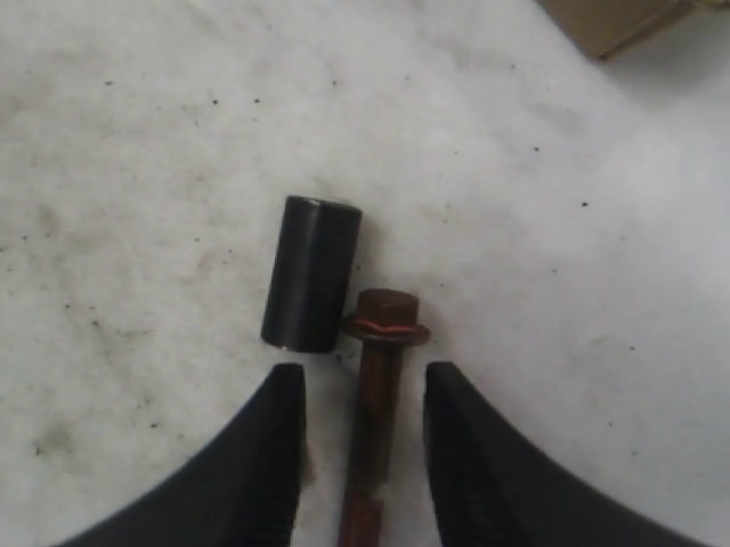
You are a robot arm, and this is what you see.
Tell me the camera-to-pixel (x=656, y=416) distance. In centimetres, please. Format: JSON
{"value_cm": 14.2}

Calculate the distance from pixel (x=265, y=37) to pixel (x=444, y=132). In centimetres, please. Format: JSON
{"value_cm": 4.9}

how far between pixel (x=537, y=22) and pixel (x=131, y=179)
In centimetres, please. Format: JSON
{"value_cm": 10.6}

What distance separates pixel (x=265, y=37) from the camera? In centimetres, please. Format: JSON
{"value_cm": 13.6}

